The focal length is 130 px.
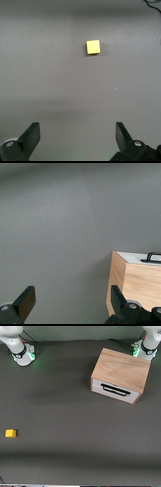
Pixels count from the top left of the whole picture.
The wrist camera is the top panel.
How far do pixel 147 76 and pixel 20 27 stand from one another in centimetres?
60.1

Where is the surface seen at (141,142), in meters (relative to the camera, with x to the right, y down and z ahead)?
(0.049, 0.051, 0.103)

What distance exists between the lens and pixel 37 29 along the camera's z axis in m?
0.569

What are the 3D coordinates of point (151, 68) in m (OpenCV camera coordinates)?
(0.313, -0.051, 0.563)

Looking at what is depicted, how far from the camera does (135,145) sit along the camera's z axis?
0.101m

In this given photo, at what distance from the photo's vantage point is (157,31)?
0.538 meters

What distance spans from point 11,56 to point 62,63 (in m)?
0.239

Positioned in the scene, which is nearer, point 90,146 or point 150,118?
point 150,118

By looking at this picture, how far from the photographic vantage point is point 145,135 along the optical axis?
2.012ft

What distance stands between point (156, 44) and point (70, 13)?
15.41 inches

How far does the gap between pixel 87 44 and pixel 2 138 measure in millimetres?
631

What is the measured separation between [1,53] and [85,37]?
389 millimetres

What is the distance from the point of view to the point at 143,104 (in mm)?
591

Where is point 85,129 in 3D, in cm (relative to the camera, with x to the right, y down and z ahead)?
(2.4, 23.7, 62.9)

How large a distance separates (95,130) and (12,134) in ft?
1.374

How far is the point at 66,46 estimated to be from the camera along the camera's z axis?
1.878ft

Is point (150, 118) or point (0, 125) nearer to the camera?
point (150, 118)

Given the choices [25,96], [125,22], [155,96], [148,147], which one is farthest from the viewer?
[25,96]

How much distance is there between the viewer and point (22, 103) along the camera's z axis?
62.9 centimetres

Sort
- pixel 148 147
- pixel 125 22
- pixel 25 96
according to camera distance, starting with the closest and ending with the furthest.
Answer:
pixel 148 147 < pixel 125 22 < pixel 25 96

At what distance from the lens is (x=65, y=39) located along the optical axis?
0.568 metres

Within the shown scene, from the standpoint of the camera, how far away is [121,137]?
0.121 m

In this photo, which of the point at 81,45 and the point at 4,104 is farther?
the point at 4,104
